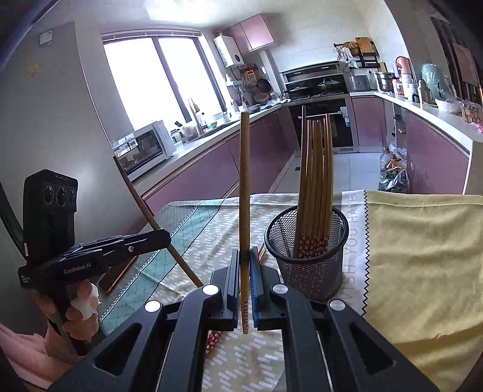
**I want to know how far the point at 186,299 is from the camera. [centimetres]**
7.0 centimetres

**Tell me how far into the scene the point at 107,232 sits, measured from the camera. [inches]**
21.0 inches

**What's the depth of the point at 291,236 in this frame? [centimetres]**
22.2 centimetres

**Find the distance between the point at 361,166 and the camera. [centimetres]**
171.3 centimetres

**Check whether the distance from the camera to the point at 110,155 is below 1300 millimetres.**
Yes

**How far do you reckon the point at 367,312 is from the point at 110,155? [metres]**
0.801 metres

